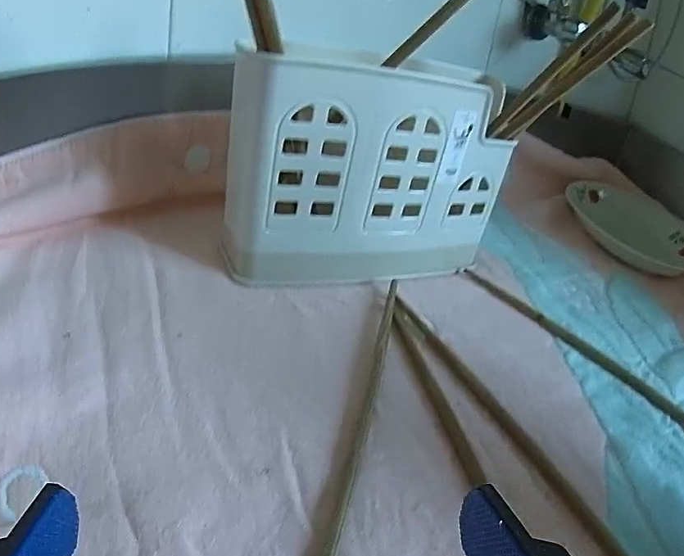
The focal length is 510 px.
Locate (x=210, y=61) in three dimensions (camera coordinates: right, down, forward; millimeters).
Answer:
(-95, -172, 360)

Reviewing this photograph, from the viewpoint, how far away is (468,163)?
1.049ft

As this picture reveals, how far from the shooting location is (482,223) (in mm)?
365

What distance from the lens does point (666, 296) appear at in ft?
1.435

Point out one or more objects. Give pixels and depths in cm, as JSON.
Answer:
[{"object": "pink towel", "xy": [101, 329], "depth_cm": 24.7}]

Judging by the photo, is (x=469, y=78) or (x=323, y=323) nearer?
(x=323, y=323)

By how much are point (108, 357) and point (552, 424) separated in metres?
0.243

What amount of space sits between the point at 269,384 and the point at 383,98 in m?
0.164

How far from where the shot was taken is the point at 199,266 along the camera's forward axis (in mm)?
314

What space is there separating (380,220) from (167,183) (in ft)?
0.544

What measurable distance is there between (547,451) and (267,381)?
0.500 feet

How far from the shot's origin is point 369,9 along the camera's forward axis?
40.9 cm

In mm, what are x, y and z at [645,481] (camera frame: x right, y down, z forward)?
(179, 107, 235)

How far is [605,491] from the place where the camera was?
0.225 m

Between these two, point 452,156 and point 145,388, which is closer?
point 145,388

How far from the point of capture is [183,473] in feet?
0.617

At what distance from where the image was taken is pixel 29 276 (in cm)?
27.2

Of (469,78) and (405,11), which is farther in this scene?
(405,11)
